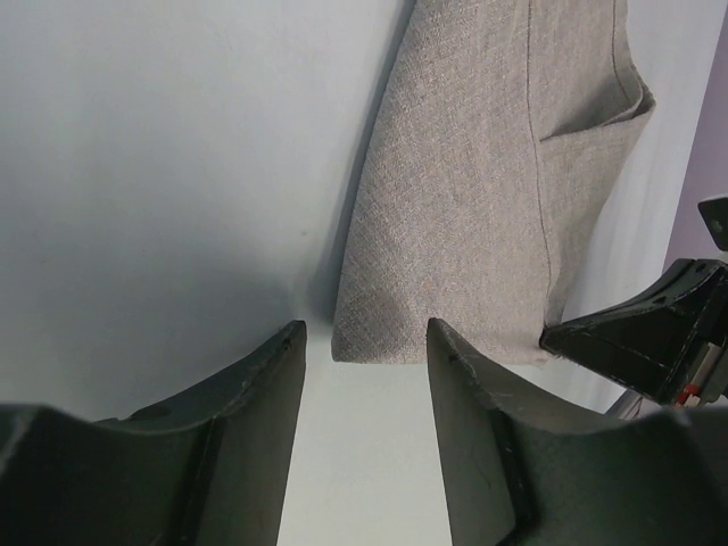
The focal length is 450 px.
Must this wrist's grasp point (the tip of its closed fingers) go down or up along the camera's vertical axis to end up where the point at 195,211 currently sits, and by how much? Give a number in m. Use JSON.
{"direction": "up", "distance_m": 0.035}

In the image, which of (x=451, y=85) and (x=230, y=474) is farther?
(x=451, y=85)

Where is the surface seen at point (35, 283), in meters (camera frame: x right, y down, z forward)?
(-0.072, 0.002, 0.095)

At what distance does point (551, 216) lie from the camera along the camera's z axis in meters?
0.288

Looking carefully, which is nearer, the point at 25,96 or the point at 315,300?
the point at 25,96

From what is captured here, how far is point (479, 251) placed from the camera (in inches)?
8.98

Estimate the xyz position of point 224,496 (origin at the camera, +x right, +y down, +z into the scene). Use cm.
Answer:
(-2.3, 3.5, 7.1)

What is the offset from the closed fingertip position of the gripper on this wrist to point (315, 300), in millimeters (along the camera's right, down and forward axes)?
(-17, -9, 8)

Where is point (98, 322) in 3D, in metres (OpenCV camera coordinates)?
(-0.065, 0.011, 0.106)

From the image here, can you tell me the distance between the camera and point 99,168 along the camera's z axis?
9.9cm

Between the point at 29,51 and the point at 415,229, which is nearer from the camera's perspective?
the point at 29,51

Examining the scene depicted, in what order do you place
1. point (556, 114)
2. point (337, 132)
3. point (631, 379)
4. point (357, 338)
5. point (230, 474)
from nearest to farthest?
point (230, 474) < point (337, 132) < point (357, 338) < point (556, 114) < point (631, 379)

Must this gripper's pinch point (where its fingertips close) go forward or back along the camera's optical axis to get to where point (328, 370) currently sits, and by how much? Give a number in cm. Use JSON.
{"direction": "forward", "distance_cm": 2.0}

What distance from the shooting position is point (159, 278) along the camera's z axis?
0.115 metres

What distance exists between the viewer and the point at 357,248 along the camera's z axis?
0.164 meters

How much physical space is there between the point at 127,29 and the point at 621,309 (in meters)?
0.318

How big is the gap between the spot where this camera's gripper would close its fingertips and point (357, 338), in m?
0.020

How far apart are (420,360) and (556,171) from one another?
0.159m

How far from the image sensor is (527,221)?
264 millimetres

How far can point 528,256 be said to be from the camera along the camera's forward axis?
0.276 m

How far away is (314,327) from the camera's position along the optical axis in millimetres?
160

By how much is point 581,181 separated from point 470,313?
0.140 m

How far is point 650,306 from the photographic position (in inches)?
11.55

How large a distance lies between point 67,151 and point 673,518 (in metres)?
0.116

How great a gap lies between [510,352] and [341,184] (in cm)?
18.0

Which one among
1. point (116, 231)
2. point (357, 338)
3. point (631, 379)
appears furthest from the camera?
point (631, 379)

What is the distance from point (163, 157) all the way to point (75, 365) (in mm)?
54
